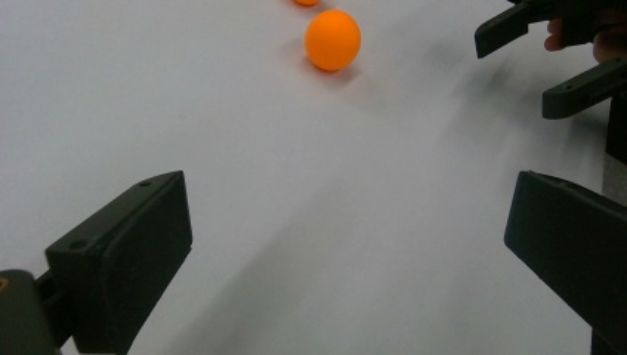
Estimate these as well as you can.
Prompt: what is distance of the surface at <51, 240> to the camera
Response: Roughly 137 mm

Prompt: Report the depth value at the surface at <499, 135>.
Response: Roughly 244 mm

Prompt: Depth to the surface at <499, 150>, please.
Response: Roughly 235 mm

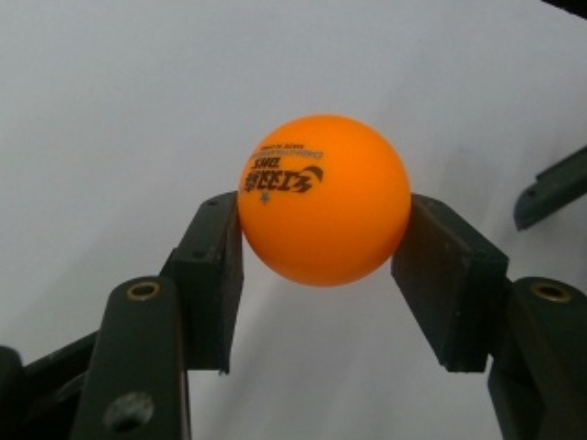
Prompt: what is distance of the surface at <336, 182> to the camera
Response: Roughly 71 mm

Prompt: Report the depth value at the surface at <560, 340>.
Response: Roughly 59 mm

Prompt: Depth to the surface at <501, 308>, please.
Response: Roughly 73 mm

